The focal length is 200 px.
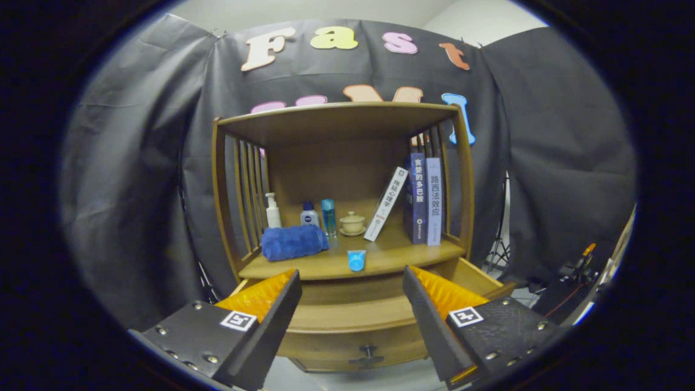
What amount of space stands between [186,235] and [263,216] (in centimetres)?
37.6

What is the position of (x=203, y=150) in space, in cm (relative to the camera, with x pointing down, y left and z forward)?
(-20.8, 58.0, 61.9)

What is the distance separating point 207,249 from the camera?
2.066ft

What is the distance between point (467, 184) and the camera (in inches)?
15.21

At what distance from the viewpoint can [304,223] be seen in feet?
2.176

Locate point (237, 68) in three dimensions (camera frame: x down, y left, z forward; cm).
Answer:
(-68.5, 52.3, 62.5)

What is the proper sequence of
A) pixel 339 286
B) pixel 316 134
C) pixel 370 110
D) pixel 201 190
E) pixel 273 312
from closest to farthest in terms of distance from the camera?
pixel 273 312 → pixel 370 110 → pixel 339 286 → pixel 316 134 → pixel 201 190

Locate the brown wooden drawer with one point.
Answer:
(354, 326)

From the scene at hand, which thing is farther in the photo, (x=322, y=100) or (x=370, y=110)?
(x=322, y=100)

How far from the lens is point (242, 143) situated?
49.9 cm

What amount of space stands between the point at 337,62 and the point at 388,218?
0.795 metres

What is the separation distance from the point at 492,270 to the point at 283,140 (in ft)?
5.761

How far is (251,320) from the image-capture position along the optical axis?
6.2 cm

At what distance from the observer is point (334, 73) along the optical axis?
2.236ft

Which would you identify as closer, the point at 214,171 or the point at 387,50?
the point at 214,171

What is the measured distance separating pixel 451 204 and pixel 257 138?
83.0 centimetres

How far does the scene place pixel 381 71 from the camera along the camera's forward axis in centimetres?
70.3

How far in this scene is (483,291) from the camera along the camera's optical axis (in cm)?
28.5
